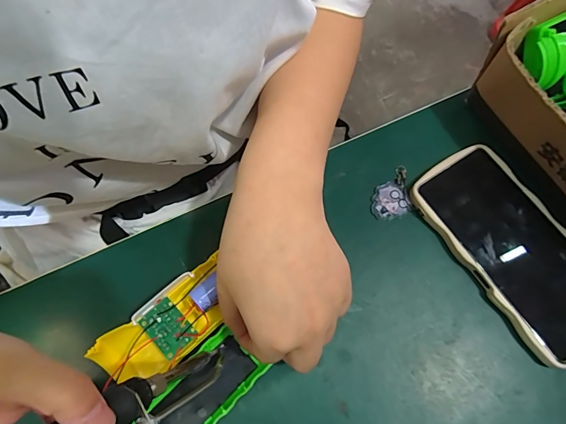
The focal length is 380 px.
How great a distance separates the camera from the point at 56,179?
20.4 cm

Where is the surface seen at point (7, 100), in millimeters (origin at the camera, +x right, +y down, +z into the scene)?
(-106, -43, 145)

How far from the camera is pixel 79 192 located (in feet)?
0.717

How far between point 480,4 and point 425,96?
470 millimetres

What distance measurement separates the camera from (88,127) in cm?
16.5

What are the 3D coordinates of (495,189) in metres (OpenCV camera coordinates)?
(0.174, -0.018, 0.310)

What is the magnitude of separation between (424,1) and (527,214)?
1.323 m

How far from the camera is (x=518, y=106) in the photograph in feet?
0.943

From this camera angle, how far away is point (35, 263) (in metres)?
0.372

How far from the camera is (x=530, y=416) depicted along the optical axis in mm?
263

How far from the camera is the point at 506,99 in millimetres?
296

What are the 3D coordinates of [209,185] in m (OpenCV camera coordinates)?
(-0.068, -0.025, 0.350)

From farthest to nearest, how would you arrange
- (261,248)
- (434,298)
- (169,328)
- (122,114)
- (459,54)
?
(459,54) → (434,298) → (169,328) → (261,248) → (122,114)

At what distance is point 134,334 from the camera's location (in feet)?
0.887

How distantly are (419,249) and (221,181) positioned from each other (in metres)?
0.183

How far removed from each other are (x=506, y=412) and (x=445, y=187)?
16.8 centimetres

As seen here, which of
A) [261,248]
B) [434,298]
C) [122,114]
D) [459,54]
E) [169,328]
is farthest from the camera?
[459,54]

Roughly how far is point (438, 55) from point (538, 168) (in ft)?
3.708

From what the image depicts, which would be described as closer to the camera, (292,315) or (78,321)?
(292,315)

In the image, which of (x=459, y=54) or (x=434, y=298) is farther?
(x=459, y=54)

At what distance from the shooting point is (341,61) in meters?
0.271

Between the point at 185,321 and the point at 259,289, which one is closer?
the point at 259,289

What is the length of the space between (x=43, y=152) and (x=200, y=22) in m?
0.093
